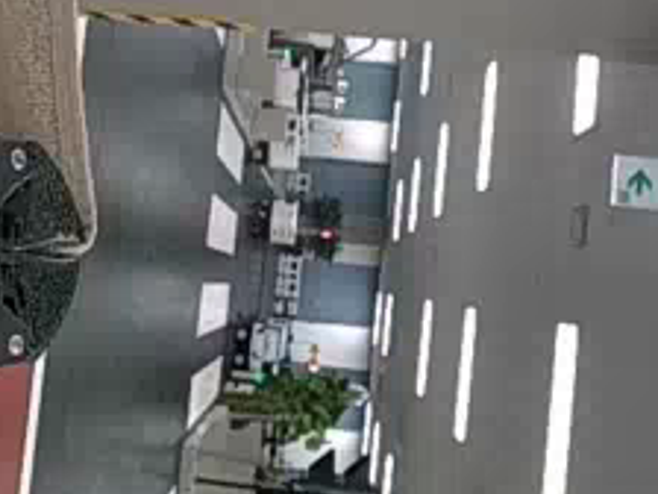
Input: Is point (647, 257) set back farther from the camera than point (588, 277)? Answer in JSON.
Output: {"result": false}
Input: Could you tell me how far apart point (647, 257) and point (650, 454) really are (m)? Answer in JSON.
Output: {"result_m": 0.88}
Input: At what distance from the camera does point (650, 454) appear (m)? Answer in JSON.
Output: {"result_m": 2.82}
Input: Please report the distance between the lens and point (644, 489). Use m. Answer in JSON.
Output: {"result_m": 2.85}
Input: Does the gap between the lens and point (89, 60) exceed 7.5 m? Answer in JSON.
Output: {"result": false}
